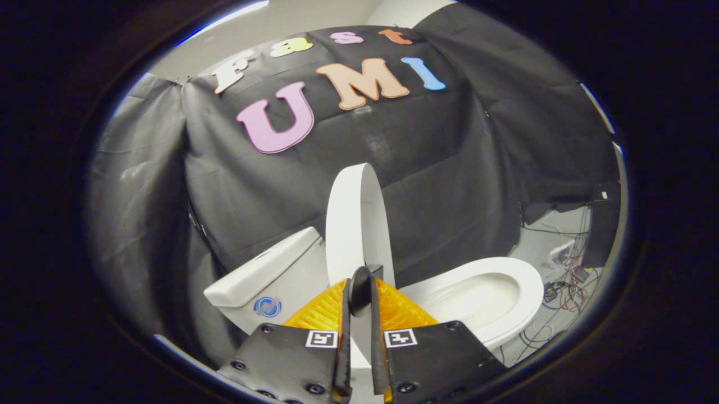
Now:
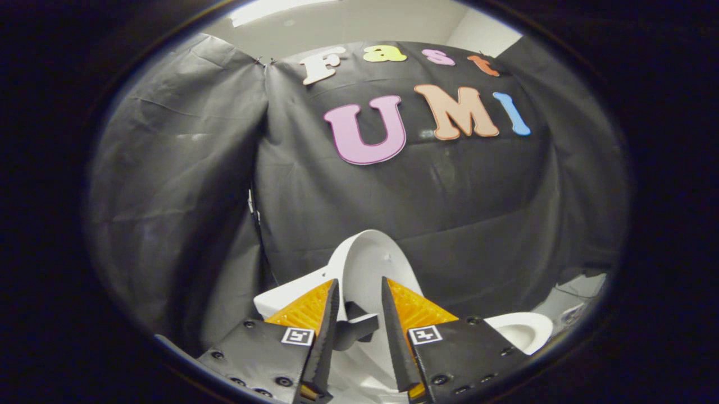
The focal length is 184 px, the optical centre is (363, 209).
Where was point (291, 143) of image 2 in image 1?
[212, 151]
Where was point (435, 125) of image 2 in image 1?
[339, 98]
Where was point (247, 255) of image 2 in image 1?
[202, 264]
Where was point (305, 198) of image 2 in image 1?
[236, 197]
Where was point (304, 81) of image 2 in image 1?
[216, 90]
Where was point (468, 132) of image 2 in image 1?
[375, 97]
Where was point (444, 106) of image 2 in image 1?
[347, 80]
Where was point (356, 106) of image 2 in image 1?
[264, 101]
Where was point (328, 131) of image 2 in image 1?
[243, 130]
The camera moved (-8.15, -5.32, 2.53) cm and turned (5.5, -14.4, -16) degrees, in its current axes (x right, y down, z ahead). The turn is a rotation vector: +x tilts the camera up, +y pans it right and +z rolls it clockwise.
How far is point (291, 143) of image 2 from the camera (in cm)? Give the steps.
Same point in image 1: (212, 151)
Lens distortion: too large to triangulate
Depth by eye ≈ 65.9 cm
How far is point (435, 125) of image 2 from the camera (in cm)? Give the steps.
Same point in image 1: (339, 98)
Lens distortion: too large to triangulate
Depth by eye ≈ 59.0 cm
